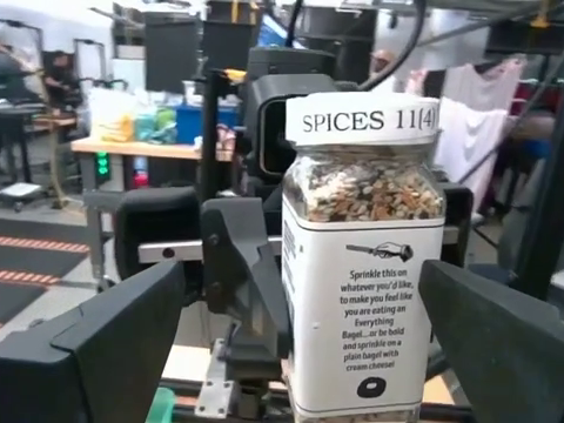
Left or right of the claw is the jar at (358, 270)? right
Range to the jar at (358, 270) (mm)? around 106 mm
